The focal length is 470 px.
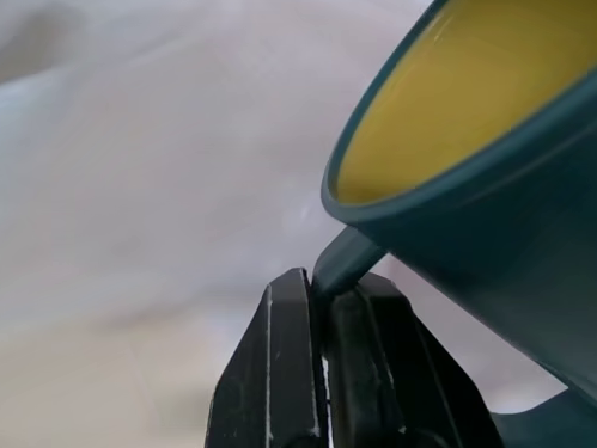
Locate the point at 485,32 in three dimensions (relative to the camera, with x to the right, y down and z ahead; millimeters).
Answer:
(44, -45, 115)

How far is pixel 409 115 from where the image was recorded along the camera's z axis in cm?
11.7

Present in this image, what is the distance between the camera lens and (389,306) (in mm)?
73

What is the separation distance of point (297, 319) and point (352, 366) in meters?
0.011

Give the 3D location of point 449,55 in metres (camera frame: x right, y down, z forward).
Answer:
(0.037, -0.041, 0.118)

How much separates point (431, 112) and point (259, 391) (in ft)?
0.274

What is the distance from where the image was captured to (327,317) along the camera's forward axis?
3.11 inches

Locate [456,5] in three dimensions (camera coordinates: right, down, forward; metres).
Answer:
(0.037, -0.052, 0.116)

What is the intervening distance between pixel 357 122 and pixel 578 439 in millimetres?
82

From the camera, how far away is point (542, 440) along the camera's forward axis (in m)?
0.091

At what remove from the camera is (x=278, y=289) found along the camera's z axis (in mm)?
79

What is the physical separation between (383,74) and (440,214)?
7.7 centimetres

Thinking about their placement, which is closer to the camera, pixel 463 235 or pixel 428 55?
pixel 463 235

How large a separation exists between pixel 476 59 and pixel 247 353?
9.2cm

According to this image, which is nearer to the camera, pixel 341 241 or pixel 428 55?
pixel 341 241

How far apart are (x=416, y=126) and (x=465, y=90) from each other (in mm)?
15

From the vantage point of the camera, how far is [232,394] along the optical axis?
0.061m

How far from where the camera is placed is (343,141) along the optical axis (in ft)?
0.380

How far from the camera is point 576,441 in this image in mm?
89

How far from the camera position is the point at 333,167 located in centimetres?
10.7
